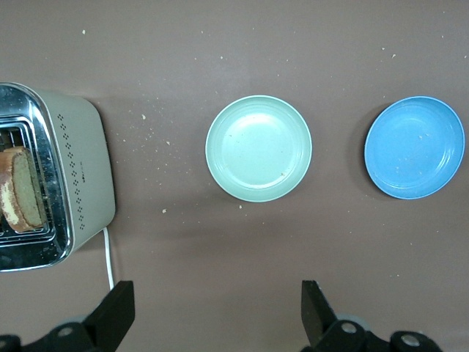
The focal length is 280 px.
Distance from the claw tips to the toaster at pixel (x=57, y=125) is estimated at 34.1 cm.
In the gripper's forward direction, the gap from the tips to the slice measures 17.3 cm.
Relative to the jaws, the side-to-side position of the slice is 24.6 cm to the left.
